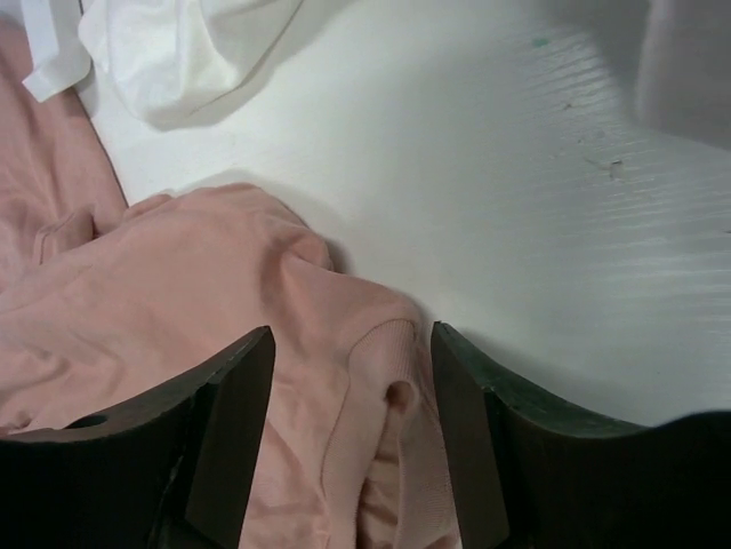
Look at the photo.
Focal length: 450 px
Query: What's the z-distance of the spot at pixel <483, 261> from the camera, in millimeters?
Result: 156
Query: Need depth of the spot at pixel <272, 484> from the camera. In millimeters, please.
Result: 204
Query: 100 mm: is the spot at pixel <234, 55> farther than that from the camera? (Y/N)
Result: Y
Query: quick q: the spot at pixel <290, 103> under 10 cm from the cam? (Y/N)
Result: N
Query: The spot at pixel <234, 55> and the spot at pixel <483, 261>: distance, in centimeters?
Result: 13.2
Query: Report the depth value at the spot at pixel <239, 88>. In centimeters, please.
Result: 20.9
